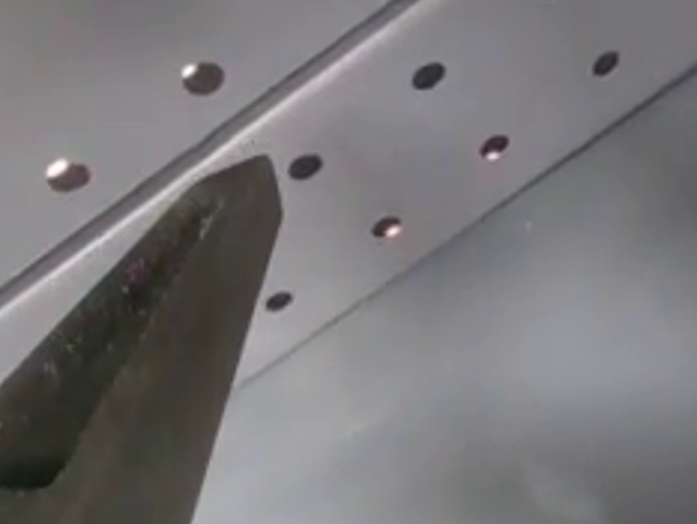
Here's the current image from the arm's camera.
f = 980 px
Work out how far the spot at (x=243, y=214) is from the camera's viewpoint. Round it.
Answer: Its depth is about 5 inches.
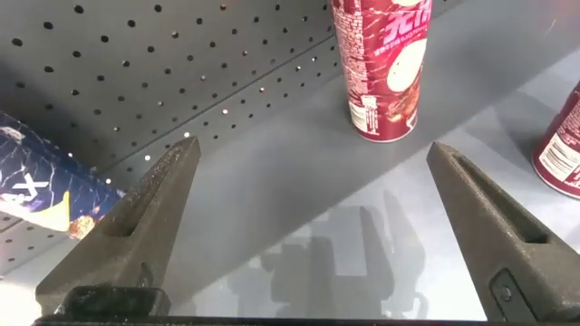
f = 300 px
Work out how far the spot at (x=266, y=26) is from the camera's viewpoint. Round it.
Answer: Its depth is about 12 inches.
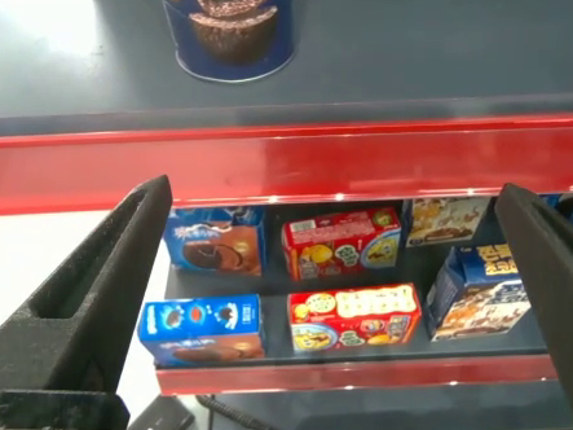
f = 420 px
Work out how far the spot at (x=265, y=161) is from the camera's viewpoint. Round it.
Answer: Its depth is about 8 inches.
